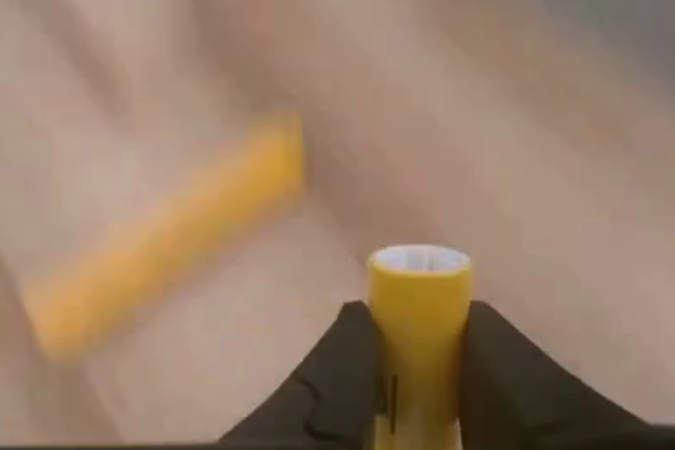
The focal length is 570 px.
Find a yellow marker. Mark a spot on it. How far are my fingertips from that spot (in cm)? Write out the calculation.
Where the fingertips would meet: at (408, 328), depth ~ 10.9 cm
Yellow marker: at (89, 297), depth ~ 21.2 cm
Ahead = object depth - fingertip depth = 21.2 - 10.9 = 10.3 cm
Right of the fingertips ~ -11.0 cm
Down from the fingertips ~ 0.6 cm
Distance = sqrt(ahead**2 + right**2 + down**2) = sqrt(10.3**2 + (-11.0)**2 + 0.6**2) = 15.1 cm
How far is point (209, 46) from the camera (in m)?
0.241
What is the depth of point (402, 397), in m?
0.095
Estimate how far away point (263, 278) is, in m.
0.209
